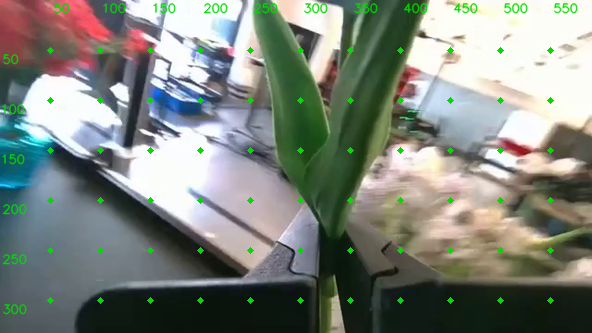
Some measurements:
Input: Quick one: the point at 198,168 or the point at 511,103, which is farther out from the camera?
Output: The point at 511,103.
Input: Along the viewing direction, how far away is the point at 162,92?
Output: Around 3.30 metres.
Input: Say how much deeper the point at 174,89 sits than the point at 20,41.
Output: Around 3.31 metres.
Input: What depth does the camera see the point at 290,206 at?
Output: Around 2.73 metres.
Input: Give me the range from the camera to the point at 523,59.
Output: Around 3.22 metres.
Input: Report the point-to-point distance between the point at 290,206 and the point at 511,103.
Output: Around 2.76 metres.
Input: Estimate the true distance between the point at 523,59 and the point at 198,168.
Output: Around 3.57 metres.
